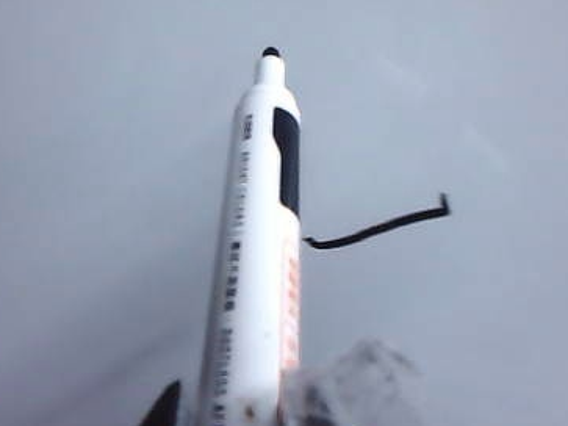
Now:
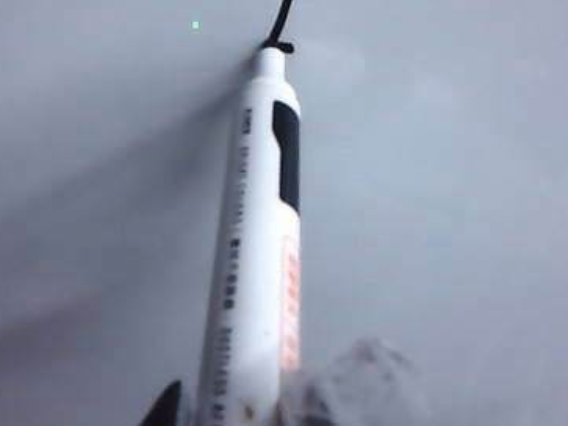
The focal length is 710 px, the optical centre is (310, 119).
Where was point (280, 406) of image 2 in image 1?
moved
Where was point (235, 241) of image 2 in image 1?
moved
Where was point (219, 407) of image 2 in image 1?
on the gripper
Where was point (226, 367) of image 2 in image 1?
on the gripper
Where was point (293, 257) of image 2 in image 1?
moved
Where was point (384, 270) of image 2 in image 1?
out of view
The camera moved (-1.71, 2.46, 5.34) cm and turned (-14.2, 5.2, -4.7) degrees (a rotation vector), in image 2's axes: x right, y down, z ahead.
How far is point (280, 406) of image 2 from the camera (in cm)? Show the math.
Same point in image 1: it moved, so can't triangulate
Depth ≈ 9.8 cm
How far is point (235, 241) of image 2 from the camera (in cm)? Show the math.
Same point in image 1: it moved, so can't triangulate
Depth ≈ 12.2 cm
